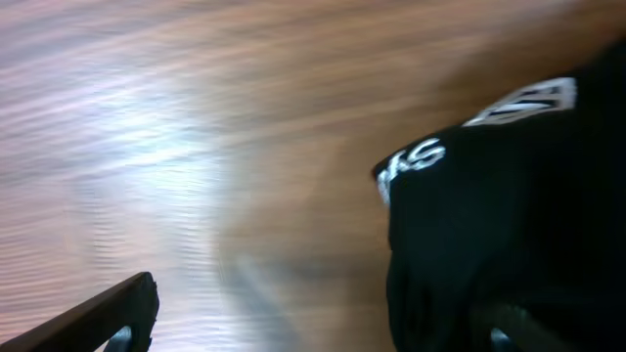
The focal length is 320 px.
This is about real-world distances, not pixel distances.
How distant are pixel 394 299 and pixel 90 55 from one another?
145 mm

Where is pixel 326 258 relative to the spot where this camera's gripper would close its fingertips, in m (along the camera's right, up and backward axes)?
(0.006, 0.003, -0.022)

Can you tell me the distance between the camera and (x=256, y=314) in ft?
0.401

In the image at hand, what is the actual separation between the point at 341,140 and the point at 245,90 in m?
0.039

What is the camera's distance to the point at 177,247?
12.2cm

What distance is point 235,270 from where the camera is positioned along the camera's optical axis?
12.1 cm

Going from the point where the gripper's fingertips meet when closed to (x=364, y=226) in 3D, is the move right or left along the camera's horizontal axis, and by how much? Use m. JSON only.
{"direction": "right", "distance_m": 0.019}

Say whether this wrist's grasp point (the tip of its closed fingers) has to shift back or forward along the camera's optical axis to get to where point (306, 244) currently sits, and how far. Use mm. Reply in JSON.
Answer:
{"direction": "forward", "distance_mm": 22}

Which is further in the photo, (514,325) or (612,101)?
(612,101)

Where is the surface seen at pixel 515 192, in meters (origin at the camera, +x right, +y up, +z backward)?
(0.065, -0.005, -0.101)

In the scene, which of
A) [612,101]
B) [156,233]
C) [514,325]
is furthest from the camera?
[156,233]

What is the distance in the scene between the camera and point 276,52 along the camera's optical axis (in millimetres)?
112

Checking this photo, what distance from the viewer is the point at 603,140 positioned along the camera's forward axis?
9.8 centimetres

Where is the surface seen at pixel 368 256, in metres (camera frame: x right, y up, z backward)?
(0.020, -0.029, -0.116)

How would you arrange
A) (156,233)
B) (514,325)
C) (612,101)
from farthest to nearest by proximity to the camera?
(156,233)
(612,101)
(514,325)

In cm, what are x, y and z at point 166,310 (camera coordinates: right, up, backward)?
(-5.8, -5.3, -12.5)

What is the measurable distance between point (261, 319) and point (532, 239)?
0.099 m

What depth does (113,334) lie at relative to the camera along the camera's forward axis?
7.6 cm

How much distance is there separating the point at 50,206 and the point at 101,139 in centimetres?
3.6

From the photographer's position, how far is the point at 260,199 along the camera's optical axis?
0.117m

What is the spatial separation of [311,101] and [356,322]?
0.083 metres

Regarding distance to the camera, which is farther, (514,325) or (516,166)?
(516,166)

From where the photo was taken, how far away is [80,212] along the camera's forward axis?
0.124 metres

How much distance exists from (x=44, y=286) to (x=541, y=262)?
0.614 feet

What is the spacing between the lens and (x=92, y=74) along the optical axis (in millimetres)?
118

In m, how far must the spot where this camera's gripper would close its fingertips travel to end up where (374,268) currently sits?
0.031
